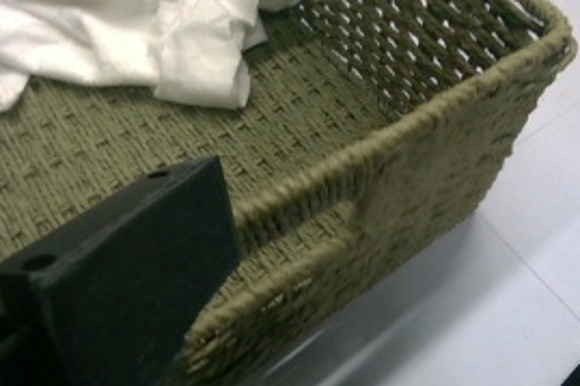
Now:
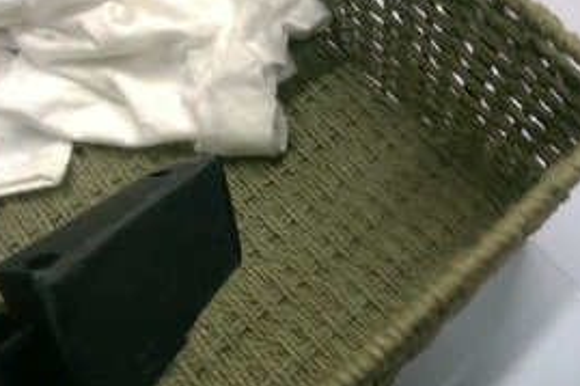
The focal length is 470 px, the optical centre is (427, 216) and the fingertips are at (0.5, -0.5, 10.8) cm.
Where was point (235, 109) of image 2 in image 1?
[199, 57]
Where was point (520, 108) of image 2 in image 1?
[467, 59]
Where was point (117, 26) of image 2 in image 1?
out of view
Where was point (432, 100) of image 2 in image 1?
[391, 68]
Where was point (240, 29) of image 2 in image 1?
out of view
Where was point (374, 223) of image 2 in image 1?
[324, 180]
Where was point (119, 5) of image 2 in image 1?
out of view
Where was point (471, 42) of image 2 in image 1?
out of view
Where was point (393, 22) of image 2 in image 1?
out of view
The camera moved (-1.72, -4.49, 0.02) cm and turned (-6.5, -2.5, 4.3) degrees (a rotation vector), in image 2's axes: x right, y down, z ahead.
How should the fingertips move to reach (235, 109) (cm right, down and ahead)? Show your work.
In image 1: (199, 57)
Lens distortion: small
Without the rotation = (199, 57) rotated by (6.5, 2.5, -4.3) degrees = (201, 17)
Parallax in y = 17 − 109 = -92 px
Pixels from centre = 17 − 216 = -199 px
Depth = (focal length × move down − pixels from centre × move ahead) ÷ parallax = (470 × (-4.49) − (-199) × 0.02) ÷ (-92) = (-2110.3 − (-3.98)) ÷ (-92) = -2106.32 ÷ (-92) = 22.9 cm
Right of the camera = (x − centre x) × depth ÷ focal length = (235 − 427) × 22.9 ÷ 470 = -9.4 cm
Down from the camera = (y − centre y) × depth ÷ focal length = (109 − 216) × 22.9 ÷ 470 = -5.2 cm
From the fingertips = (right, down, depth) − fingertips = (-9.4, -5.2, 22.9) − (0.5, -0.5, 10.8) = (-9.9, -4.7, 12.1) cm
Between the fingers? no
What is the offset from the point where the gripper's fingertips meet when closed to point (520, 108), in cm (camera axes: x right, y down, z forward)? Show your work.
In image 1: (467, 59)
Lens distortion: small
Without the rotation = (467, 59) rotated by (6.5, 2.5, -4.3) degrees = (476, -7)
Parallax in y = -7 − 108 = -115 px
Pixels from centre = -7 − 216 = -223 px
Depth = (focal length × move down − pixels from centre × move ahead) ÷ parallax = (470 × (-4.49) − (-223) × 0.02) ÷ (-115) = (-2110.3 − (-4.46)) ÷ (-115) = -2105.84 ÷ (-115) = 18.3 cm
Right of the camera = (x − centre x) × depth ÷ focal length = (520 − 427) × 18.3 ÷ 470 = 3.6 cm
Down from the camera = (y − centre y) × depth ÷ focal length = (108 − 216) × 18.3 ÷ 470 = -4.2 cm
From the fingertips = (right, down, depth) − fingertips = (3.6, -4.2, 18.3) − (0.5, -0.5, 10.8) = (3.1, -3.7, 7.5) cm
Between the fingers? no
